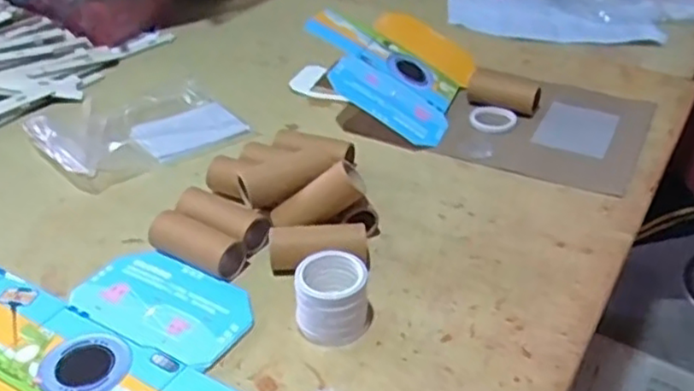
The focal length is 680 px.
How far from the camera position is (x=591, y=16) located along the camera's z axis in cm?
100.8

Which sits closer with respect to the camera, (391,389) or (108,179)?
(391,389)

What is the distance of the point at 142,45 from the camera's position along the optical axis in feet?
2.83

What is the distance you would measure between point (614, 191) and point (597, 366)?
0.50 m

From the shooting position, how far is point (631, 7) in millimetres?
1040

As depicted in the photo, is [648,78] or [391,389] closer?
[391,389]

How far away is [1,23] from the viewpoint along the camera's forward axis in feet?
2.60

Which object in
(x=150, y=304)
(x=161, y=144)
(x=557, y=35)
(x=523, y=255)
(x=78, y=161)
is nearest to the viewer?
(x=150, y=304)

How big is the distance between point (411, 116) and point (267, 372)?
33.2cm

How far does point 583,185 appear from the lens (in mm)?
608

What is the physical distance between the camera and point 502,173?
632mm

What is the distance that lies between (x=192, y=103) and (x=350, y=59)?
0.602 ft

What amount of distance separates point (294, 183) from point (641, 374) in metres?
0.70

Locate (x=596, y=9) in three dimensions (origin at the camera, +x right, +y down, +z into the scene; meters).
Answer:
(0.381, -0.283, 1.035)

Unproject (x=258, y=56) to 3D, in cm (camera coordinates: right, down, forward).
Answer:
(-10.9, -17.1, 83.6)

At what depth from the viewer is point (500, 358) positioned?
17.39 inches

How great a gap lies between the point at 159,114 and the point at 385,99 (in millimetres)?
240

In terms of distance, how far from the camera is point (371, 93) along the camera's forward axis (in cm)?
67.2

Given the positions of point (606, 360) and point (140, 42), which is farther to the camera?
point (606, 360)

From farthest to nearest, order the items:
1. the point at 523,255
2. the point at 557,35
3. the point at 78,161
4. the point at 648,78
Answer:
the point at 557,35 > the point at 648,78 > the point at 78,161 > the point at 523,255

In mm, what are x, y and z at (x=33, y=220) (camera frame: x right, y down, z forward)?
(-264, 21, 569)

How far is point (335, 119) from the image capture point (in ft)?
2.33

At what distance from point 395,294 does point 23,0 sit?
2.238 ft
